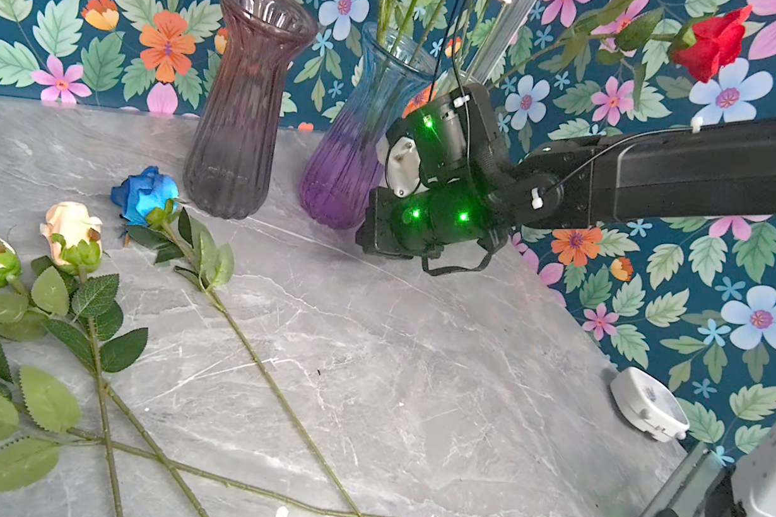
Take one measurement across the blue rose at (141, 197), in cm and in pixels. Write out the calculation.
Real size ≈ 5.7 cm
Edges: (121, 211), (171, 178)
Size in the image = √((171 − 121)² + (211 − 178)²) = 60 px
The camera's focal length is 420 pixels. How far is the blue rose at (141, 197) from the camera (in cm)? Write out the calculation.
Distance = focal length × real size ÷ size in the image = 420 × 5.7 ÷ 60 = 39.9 cm
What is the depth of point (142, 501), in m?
0.311
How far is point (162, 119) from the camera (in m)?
0.585
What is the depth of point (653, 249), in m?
0.693
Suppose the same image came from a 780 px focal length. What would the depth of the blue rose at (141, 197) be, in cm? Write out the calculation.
Distance = focal length × real size ÷ size in the image = 780 × 5.7 ÷ 60 = 74.1 cm
